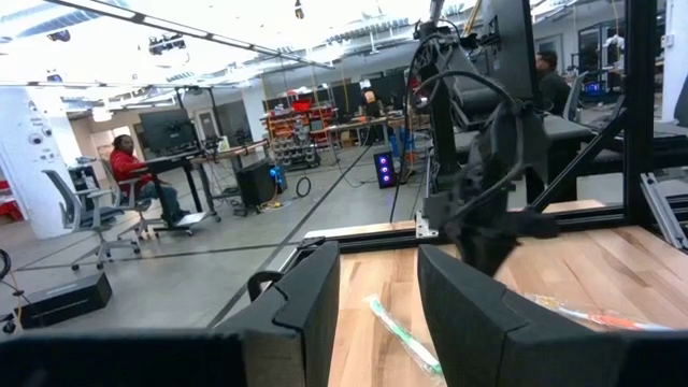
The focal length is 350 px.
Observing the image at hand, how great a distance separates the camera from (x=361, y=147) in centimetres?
486.2

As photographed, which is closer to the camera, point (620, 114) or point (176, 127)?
point (620, 114)

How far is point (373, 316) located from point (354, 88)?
4589mm

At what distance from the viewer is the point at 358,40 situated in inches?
188.42

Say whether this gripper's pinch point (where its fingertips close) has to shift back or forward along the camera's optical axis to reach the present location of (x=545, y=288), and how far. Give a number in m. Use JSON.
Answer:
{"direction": "forward", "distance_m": 0.347}

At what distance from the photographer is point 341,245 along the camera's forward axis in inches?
26.08

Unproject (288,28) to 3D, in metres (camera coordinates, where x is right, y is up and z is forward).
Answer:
(-0.767, 2.208, 4.542)

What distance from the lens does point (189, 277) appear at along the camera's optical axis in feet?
7.959

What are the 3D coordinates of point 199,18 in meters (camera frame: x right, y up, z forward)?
(-1.699, 2.047, 3.967)

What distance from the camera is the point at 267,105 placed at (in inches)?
183.29

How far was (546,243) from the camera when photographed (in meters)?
0.552

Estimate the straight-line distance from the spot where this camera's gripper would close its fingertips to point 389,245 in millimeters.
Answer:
535

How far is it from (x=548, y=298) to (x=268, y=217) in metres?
2.985

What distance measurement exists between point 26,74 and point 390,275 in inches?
198.05

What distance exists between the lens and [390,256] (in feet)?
1.970

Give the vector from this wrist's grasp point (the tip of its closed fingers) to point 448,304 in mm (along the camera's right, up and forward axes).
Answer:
(13, -6, -29)

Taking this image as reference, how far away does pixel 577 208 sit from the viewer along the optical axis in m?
0.639

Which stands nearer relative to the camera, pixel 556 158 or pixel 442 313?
pixel 442 313

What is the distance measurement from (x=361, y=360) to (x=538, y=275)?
275 millimetres

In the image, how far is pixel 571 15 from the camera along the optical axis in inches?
141.03

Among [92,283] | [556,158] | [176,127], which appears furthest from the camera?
[176,127]

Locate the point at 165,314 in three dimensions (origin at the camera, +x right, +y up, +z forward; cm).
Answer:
(-108.9, -70.4, 206.6)

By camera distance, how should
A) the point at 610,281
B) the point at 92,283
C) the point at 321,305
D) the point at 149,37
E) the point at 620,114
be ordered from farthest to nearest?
1. the point at 149,37
2. the point at 92,283
3. the point at 620,114
4. the point at 610,281
5. the point at 321,305

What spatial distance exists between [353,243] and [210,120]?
460.6 centimetres

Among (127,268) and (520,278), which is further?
(127,268)

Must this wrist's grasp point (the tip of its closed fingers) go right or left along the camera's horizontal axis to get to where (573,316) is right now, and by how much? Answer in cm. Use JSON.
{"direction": "right", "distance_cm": 25.8}

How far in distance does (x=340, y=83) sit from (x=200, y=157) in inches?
86.70
